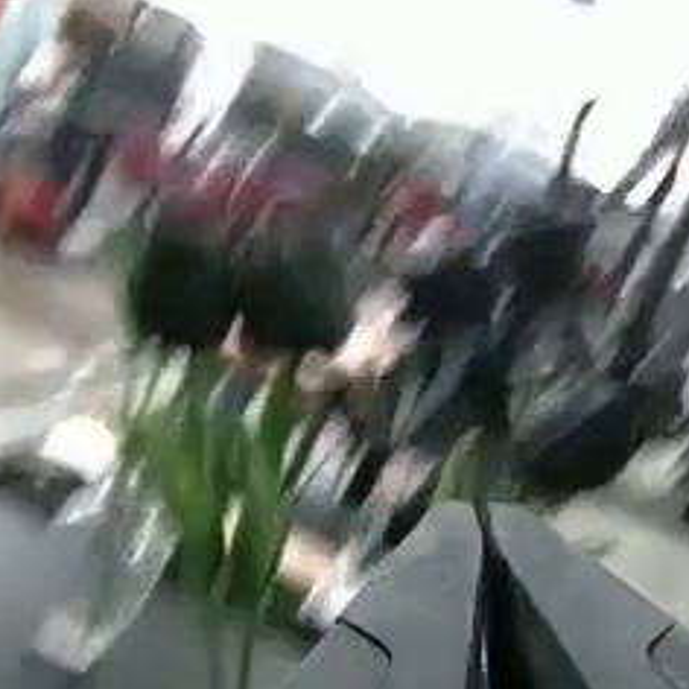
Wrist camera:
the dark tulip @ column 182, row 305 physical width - 0.030 metres.
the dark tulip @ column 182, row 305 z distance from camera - 0.281 metres.
